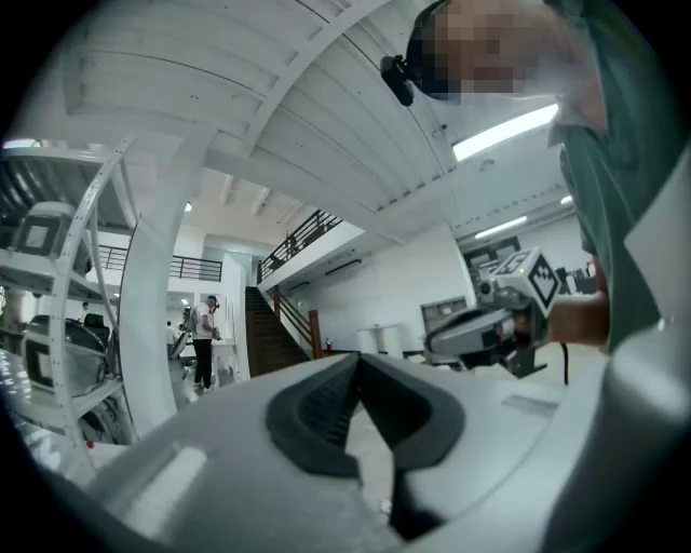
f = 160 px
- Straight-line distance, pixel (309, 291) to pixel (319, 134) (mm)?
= 5182
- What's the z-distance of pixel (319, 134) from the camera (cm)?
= 131.8
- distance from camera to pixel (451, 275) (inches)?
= 124.9
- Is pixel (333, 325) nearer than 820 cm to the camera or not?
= Yes.
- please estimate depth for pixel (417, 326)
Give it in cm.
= 349.5
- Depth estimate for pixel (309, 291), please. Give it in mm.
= 5946
